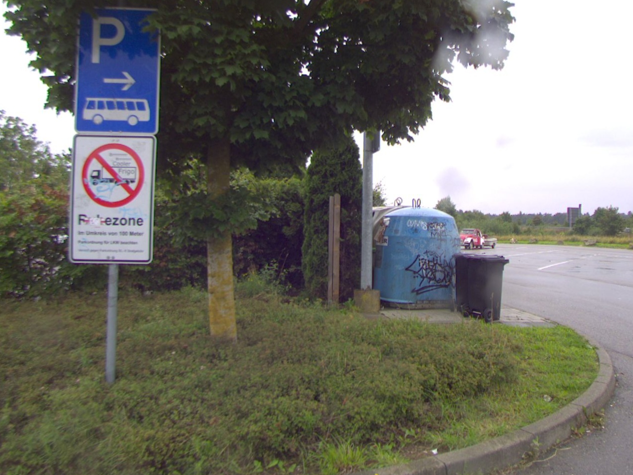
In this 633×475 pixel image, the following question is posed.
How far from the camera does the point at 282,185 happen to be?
983cm

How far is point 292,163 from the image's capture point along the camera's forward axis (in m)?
4.81

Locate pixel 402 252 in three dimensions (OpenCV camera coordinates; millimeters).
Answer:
(1410, 241, 7959)

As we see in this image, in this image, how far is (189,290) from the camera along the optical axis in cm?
978

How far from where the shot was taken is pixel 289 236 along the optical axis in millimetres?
9727

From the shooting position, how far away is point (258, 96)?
387 centimetres

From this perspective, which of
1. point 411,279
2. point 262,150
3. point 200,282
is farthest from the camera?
point 200,282

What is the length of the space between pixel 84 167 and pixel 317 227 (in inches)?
196

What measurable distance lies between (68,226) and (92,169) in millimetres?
439

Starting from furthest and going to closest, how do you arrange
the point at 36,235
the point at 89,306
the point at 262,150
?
the point at 89,306, the point at 262,150, the point at 36,235

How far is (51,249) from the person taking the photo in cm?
343

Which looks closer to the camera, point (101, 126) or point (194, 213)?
point (101, 126)

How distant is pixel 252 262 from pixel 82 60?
6.19 metres

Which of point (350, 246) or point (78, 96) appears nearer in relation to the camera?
point (78, 96)

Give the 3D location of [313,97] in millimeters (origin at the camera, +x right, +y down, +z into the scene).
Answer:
(-24, -1085, 3969)

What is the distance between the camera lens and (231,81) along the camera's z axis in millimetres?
3573

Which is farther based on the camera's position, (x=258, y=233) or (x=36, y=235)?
(x=258, y=233)

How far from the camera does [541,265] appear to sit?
63.0 feet

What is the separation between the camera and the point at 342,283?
328 inches

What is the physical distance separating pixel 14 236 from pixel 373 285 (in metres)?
5.61

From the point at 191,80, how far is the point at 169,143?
36.3 inches

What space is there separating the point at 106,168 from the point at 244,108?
1.17m

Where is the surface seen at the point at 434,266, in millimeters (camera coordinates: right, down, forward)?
(1916, 456, 7899)
